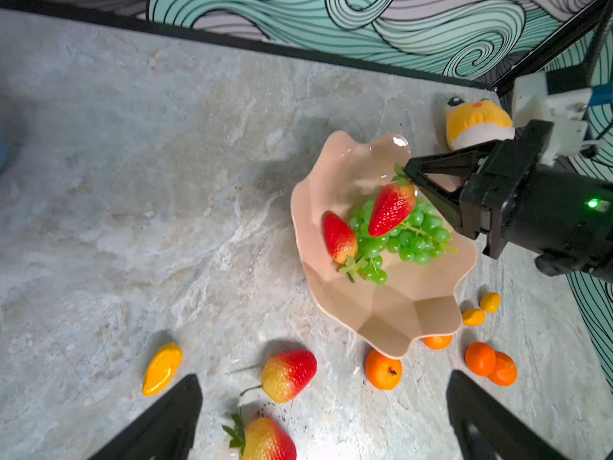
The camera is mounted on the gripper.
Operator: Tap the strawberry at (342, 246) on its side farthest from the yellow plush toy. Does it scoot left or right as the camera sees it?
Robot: Right
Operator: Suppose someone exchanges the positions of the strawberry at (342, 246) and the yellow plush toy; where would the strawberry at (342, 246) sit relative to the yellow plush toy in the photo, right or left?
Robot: Right
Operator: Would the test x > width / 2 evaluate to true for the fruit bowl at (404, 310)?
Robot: Yes
